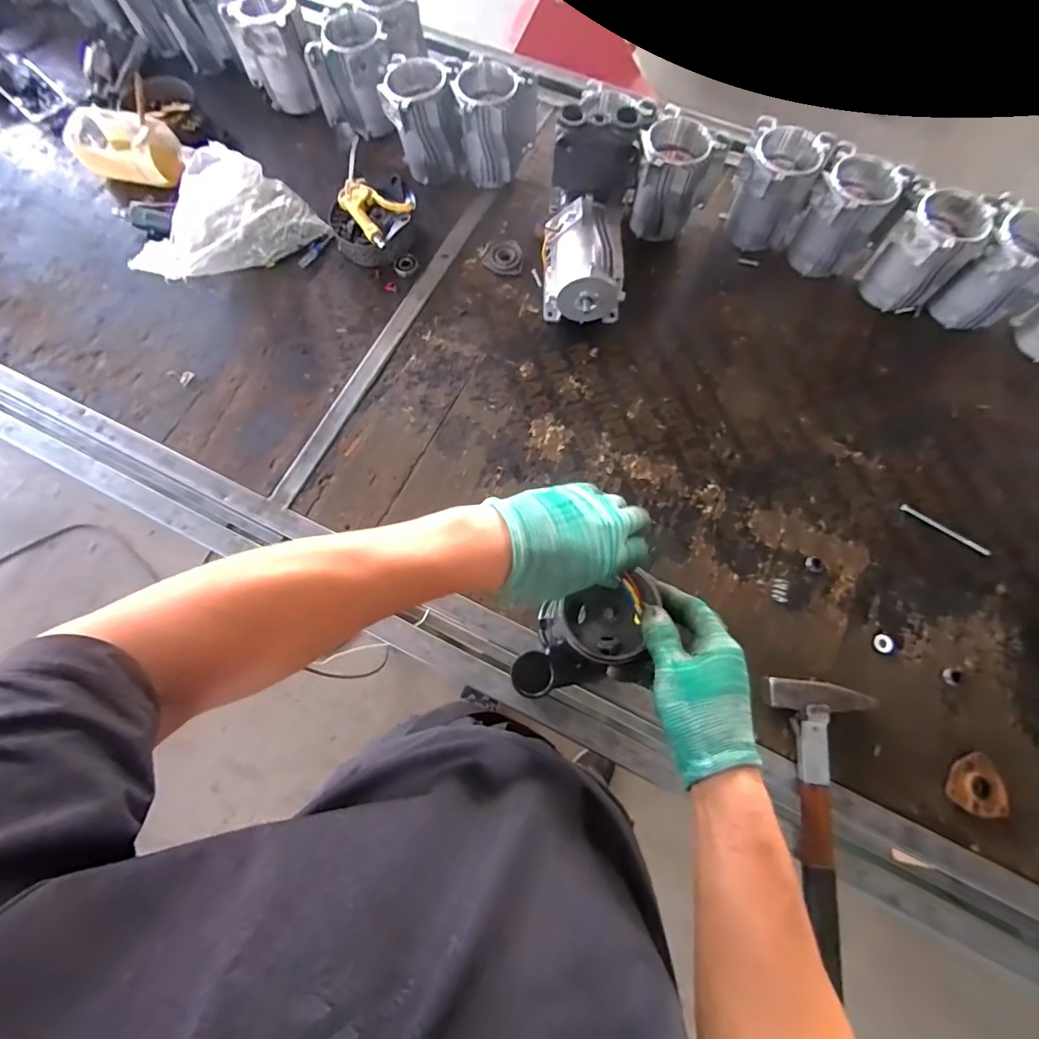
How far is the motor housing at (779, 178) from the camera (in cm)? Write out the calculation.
Edges: (801, 127), (743, 256)
Actual span ≈ 22.9 cm
Span in pixels = √((801 − 743)² + (256 − 127)²) = 141 px
Focal length ≈ 470 px
Depth = focal length × actual span / span in pixels = 470 × 22.9 / 141 = 76.3 cm
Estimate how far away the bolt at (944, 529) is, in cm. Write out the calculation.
Edges: (899, 506), (991, 556)
Actual span ≈ 15.0 cm
Span in pixels = √((991 − 899)² + (556 − 506)²) = 105 px
Depth = focal length × actual span / span in pixels = 470 × 15.0 / 105 = 67.1 cm
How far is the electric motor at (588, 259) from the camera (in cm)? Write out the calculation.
Edges: (583, 196), (582, 323)
Actual span ≈ 19.6 cm
Span in pixels = √((583 − 582)² + (323 − 196)²) = 127 px
Depth = focal length × actual span / span in pixels = 470 × 19.6 / 127 = 72.5 cm
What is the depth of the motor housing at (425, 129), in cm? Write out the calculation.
Edges: (407, 58), (437, 185)
Actual span ≈ 22.6 cm
Span in pixels = √((437 − 407)² + (185 − 58)²) = 130 px
Depth = focal length × actual span / span in pixels = 470 × 22.6 / 130 = 81.7 cm
